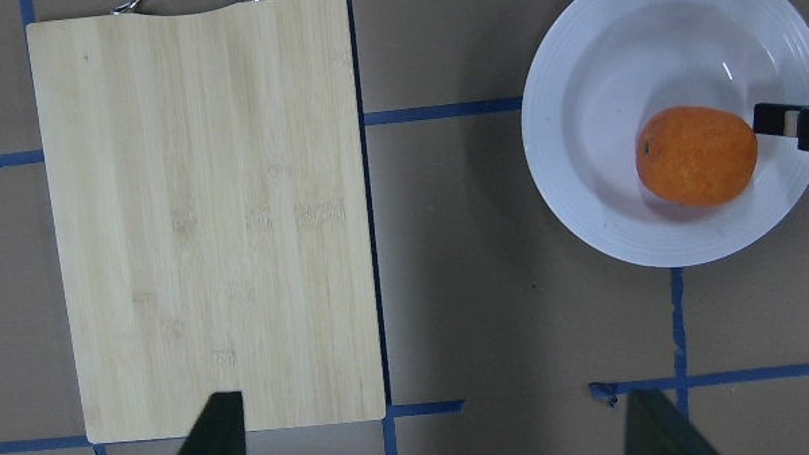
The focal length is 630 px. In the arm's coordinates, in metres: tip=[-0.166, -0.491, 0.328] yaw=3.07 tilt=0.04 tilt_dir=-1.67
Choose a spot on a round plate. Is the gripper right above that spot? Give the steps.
Round plate: at (676, 30)
Going straight down, the gripper lands at: (400, 225)
Error right in the picture ~ 0.207 m
Error up in the picture ~ 0.143 m
Picture right, in the arm's axes = (cos(yaw), sin(yaw)) = (cos(3.07), sin(3.07)) = (-0.997, 0.072)
Picture up, in the arm's axes = (-sin(yaw), cos(yaw)) = (-0.072, -0.997)
Move = error right * picture right + error up * picture up = 0.207 * (-0.997, 0.072) + 0.143 * (-0.072, -0.997) = (-0.217, -0.128) m
Goal = tip + move = (-0.166, -0.491) + (-0.217, -0.128) = (-0.383, -0.619) m
Distance to move = sqrt((-0.217)**2 + (-0.128)**2) = 0.252 m
Lined up (within 0.02 m)? 0.252 >= 0.02, so no
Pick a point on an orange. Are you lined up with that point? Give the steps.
Orange: at (696, 153)
Going straight down, the gripper lands at: (400, 225)
Error right in the picture ~ 0.199 m
Error up in the picture ~ 0.053 m
Picture right, in the arm's axes = (cos(yaw), sin(yaw)) = (cos(3.07), sin(3.07)) = (-0.997, 0.072)
Picture up, in the arm's axes = (-sin(yaw), cos(yaw)) = (-0.072, -0.997)
Move = error right * picture right + error up * picture up = 0.199 * (-0.997, 0.072) + 0.053 * (-0.072, -0.997) = (-0.202, -0.039) m
Goal = tip + move = (-0.166, -0.491) + (-0.202, -0.039) = (-0.368, -0.530) m
Distance to move = sqrt((-0.202)**2 + (-0.039)**2) = 0.206 m
Lined up (within 0.02 m)? 0.206 >= 0.02, so no
